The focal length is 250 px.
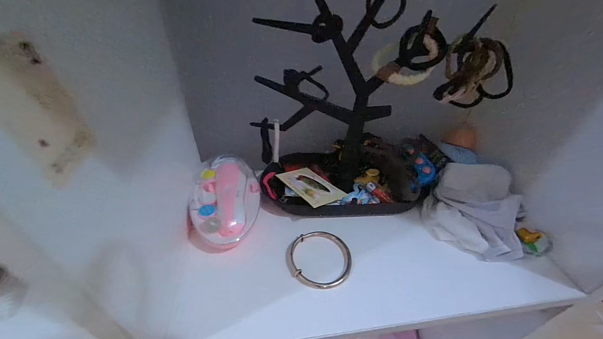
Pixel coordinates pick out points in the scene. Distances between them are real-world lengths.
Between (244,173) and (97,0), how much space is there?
8.51 inches

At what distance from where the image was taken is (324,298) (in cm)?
29.1

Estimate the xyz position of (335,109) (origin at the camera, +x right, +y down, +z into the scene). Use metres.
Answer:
(0.039, -0.068, 0.290)

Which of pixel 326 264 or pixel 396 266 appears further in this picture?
pixel 396 266

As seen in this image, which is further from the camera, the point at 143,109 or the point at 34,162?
the point at 143,109

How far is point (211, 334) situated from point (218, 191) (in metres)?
0.148

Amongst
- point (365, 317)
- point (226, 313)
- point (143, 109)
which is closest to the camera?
point (143, 109)

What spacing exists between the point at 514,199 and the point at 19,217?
0.401 m

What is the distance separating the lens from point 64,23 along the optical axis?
141 mm

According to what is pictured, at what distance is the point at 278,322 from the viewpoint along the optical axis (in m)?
0.271

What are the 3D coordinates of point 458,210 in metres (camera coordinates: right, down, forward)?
(0.191, 0.050, 0.309)

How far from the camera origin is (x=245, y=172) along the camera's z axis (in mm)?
344

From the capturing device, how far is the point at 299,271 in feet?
0.850

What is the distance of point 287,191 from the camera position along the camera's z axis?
32.0cm

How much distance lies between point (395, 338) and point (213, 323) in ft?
1.675

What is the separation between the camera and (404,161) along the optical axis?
0.341 metres

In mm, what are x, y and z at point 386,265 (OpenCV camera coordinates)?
(103, 117, 308)

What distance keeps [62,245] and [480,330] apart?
67.2 cm

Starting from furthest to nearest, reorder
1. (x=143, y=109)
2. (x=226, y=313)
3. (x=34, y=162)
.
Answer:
1. (x=226, y=313)
2. (x=143, y=109)
3. (x=34, y=162)

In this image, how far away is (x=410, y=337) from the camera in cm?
57.3

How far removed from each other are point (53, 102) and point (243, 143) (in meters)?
0.287

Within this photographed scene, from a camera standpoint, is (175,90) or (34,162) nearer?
(34,162)

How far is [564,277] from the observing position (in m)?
0.278
